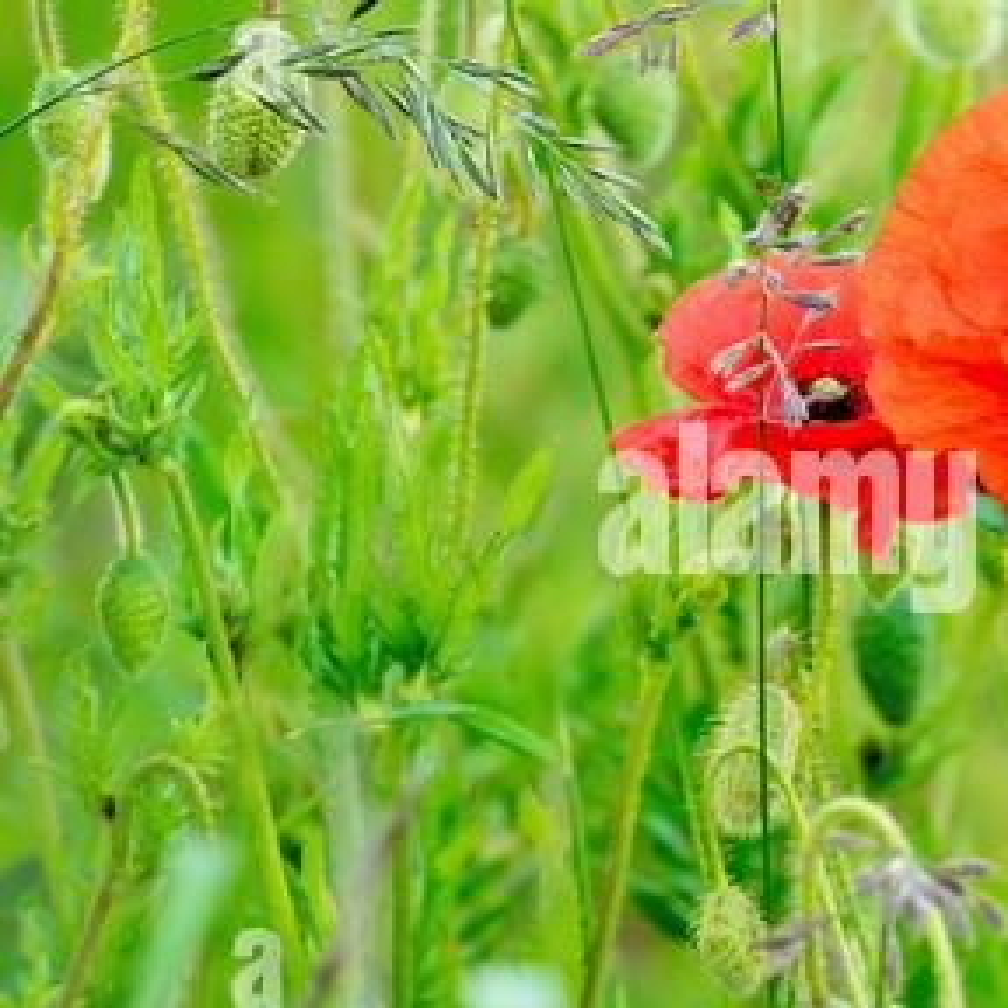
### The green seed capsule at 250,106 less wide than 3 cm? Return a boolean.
True

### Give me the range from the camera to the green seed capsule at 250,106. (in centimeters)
Approximately 84.3 cm

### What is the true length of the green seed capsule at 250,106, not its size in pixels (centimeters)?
Approximately 2.4 cm

